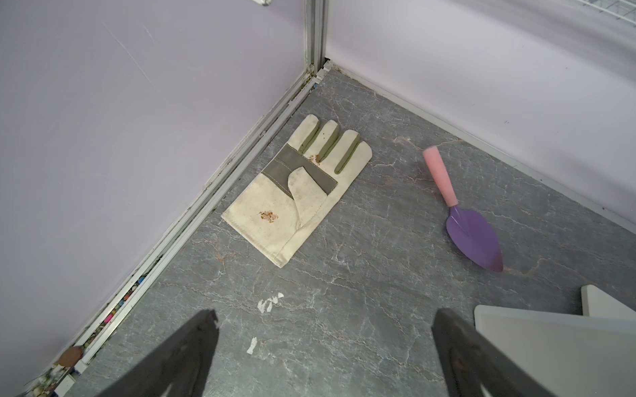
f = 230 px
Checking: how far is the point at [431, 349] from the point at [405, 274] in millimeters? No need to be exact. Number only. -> 97
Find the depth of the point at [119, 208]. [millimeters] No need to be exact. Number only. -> 301
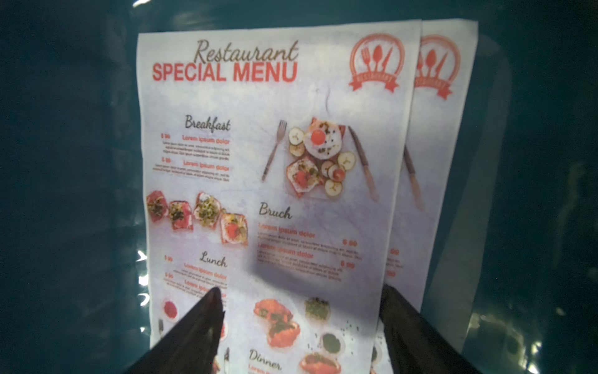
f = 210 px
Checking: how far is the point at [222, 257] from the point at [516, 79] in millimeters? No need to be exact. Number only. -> 145
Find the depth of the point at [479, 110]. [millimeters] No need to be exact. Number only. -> 78
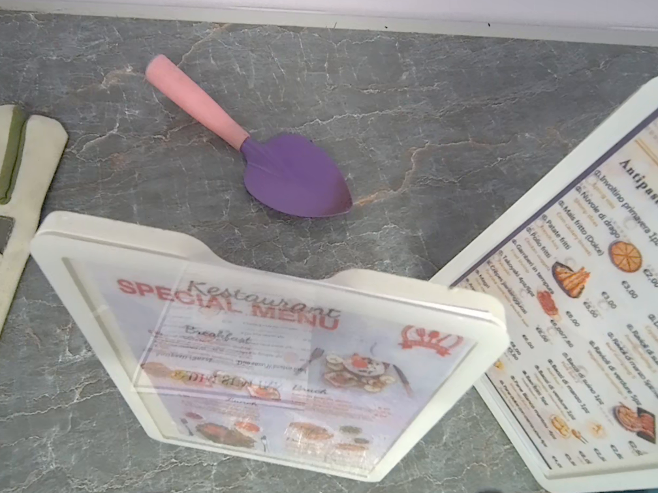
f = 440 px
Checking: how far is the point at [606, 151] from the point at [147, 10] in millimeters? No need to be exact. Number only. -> 440
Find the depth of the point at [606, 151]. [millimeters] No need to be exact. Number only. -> 220
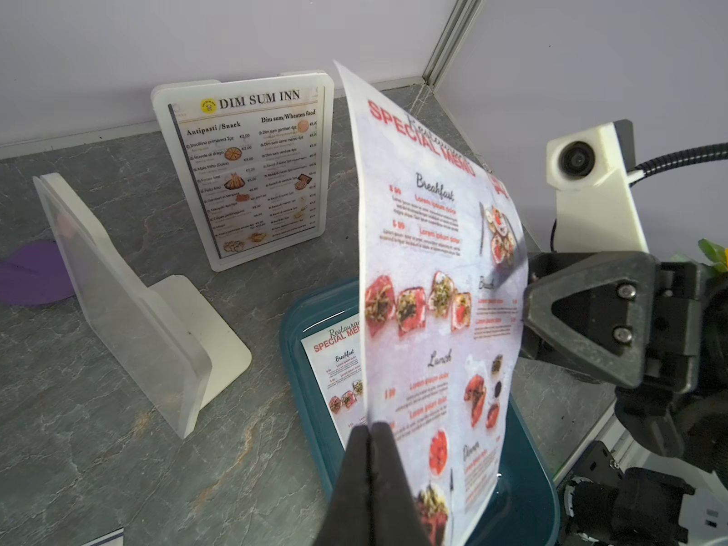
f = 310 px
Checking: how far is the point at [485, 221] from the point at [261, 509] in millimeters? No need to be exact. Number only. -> 371
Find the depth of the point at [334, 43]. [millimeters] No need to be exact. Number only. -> 557
